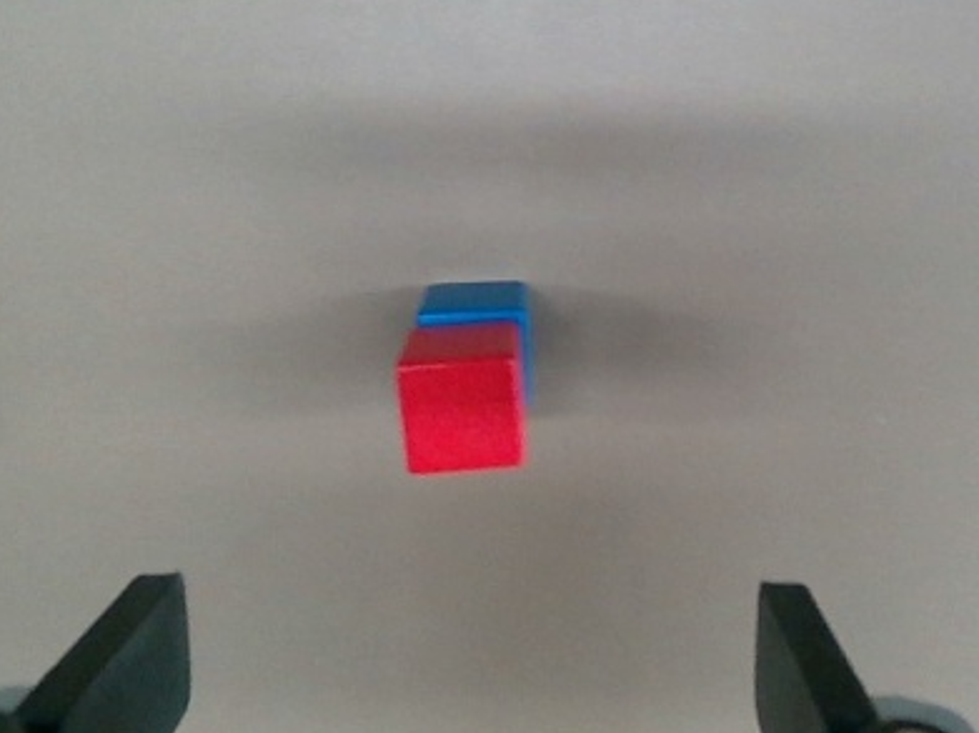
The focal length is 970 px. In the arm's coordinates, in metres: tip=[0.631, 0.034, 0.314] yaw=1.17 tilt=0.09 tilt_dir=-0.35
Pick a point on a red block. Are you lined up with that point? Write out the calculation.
Red block: at (456, 371)
Going straight down, the gripper lands at: (513, 239)
Gap right in the image ≈ -0.021 m
Gap up in the image ≈ -0.034 m
Image right, in the arm's axes = (cos(yaw), sin(yaw)) = (cos(1.17), sin(1.17)) = (0.390, 0.921)
Image up, in the arm's axes = (-sin(yaw), cos(yaw)) = (-0.921, 0.390)
Move = gap right × image right + gap up × image up = -0.021 × (0.390, 0.921) + (-0.034) × (-0.921, 0.390) = (0.023, -0.033) m
Goal = tip + move = (0.631, 0.034) + (0.023, -0.033) = (0.654, 0.001) m
Distance to move = √(0.023² + (-0.033)²) = 0.040 m
Lined up (within 0.02 m)? 0.040 ≥ 0.02, so no
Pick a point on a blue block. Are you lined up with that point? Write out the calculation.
Blue block: at (446, 301)
Going straight down, the gripper lands at: (513, 239)
Gap right in the image ≈ -0.031 m
Gap up in the image ≈ -0.024 m
Image right, in the arm's axes = (cos(yaw), sin(yaw)) = (cos(1.17), sin(1.17)) = (0.390, 0.921)
Image up, in the arm's axes = (-sin(yaw), cos(yaw)) = (-0.921, 0.390)
Move = gap right × image right + gap up × image up = -0.031 × (0.390, 0.921) + (-0.024) × (-0.921, 0.390) = (0.010, -0.038) m
Goal = tip + move = (0.631, 0.034) + (0.010, -0.038) = (0.641, -0.004) m
Distance to move = √(0.010² + (-0.038)²) = 0.039 m
Lined up (within 0.02 m)? 0.039 ≥ 0.02, so no
